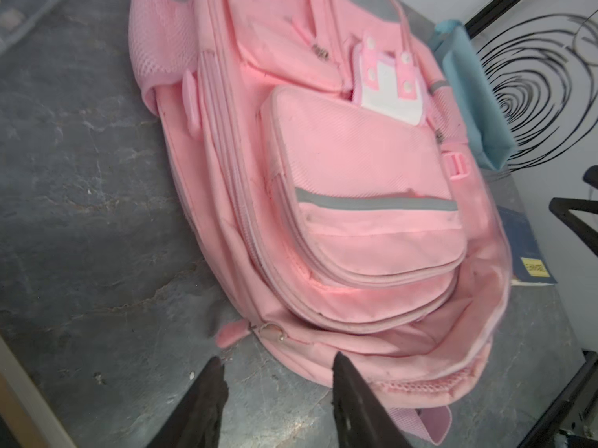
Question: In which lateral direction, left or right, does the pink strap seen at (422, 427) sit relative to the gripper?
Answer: Right.

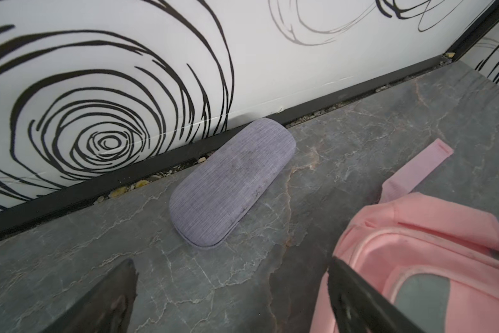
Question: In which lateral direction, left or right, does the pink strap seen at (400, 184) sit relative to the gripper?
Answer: Right.

